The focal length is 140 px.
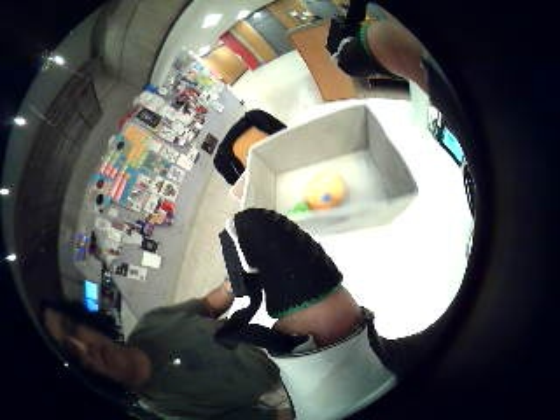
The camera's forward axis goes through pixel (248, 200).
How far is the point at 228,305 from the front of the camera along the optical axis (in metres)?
0.352

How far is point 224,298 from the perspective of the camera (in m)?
0.351
